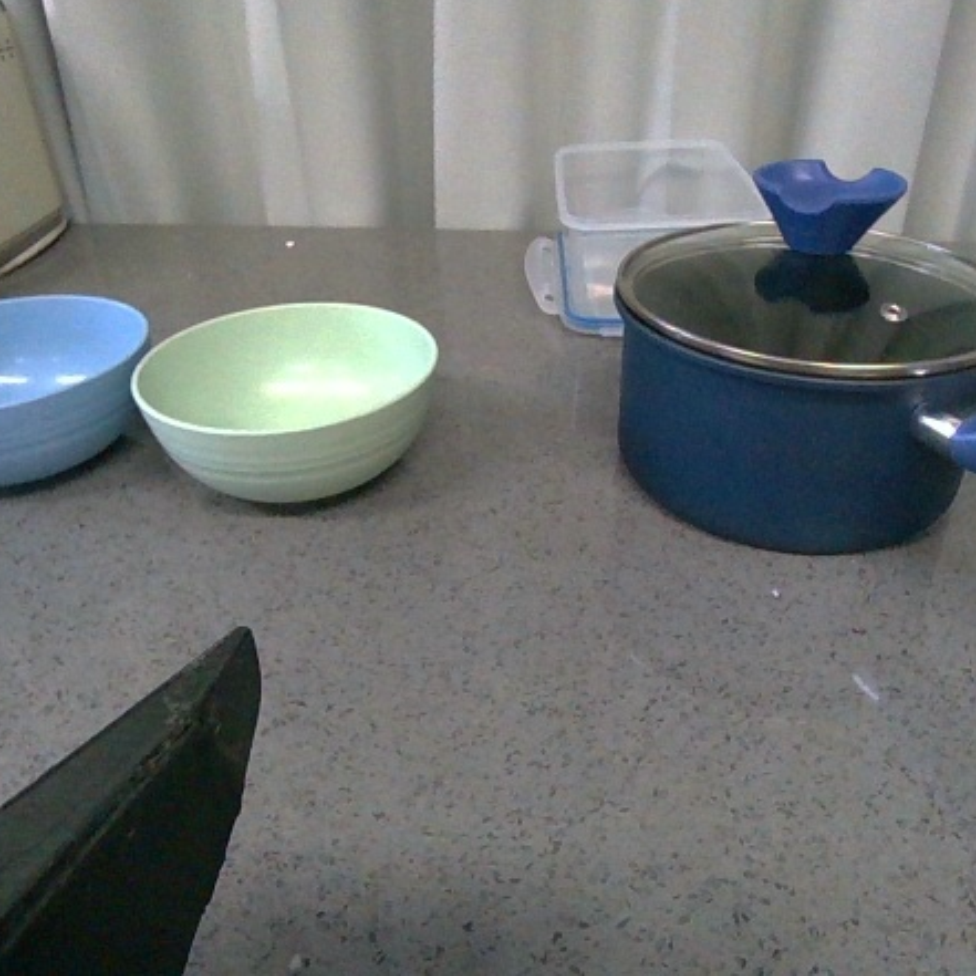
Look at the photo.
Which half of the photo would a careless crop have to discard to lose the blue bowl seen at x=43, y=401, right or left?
left
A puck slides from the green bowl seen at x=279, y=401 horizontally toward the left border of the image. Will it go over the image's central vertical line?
no
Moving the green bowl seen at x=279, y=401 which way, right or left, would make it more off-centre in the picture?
left
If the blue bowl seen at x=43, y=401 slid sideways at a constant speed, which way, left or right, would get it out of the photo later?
right
